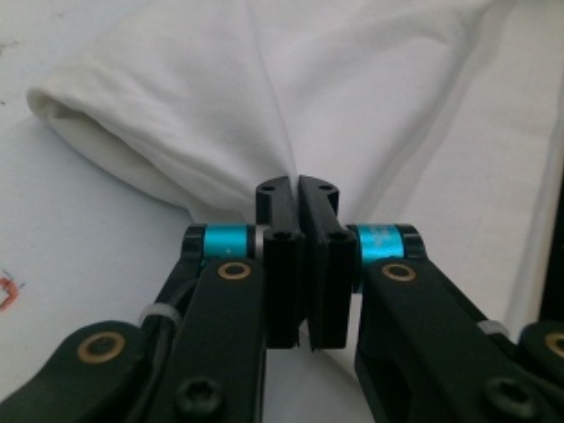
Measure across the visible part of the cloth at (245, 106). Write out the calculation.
Real span ≈ 17.9 cm
Edges: (31, 106), (436, 106)
Span in the image = 436 - 31 = 405 px
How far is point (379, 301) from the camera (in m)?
0.068
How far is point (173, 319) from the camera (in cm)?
6.9
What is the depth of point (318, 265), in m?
0.083
